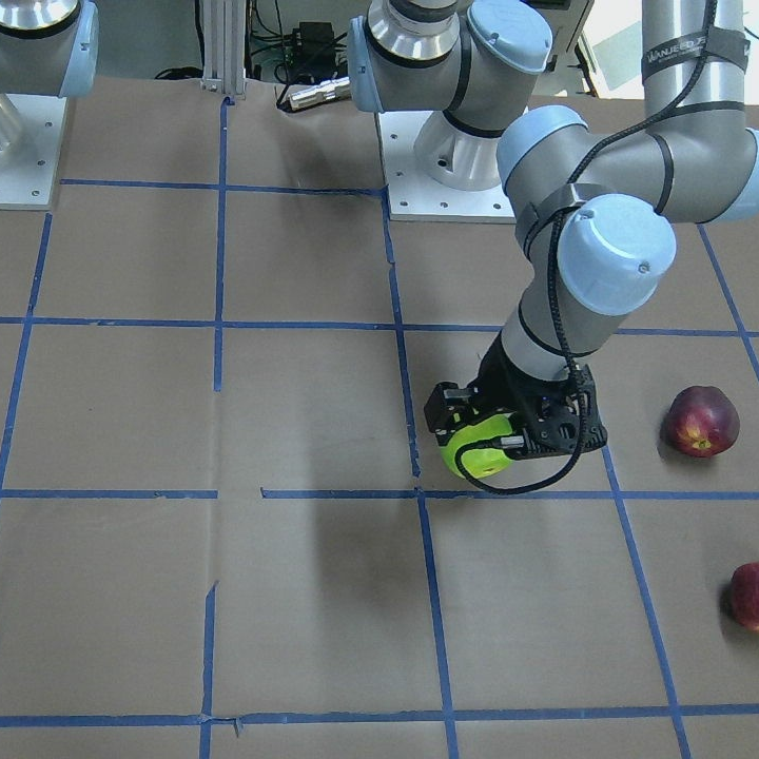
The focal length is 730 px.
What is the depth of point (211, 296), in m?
0.99
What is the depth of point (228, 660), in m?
0.76
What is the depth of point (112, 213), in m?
1.05
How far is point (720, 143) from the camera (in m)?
0.58
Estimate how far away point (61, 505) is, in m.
0.84
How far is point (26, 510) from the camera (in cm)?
83.4
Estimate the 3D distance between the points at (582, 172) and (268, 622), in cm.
52.9
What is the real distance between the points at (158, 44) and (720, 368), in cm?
192.6
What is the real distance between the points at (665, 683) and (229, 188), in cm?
83.5
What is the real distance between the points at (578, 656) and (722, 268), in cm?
62.6
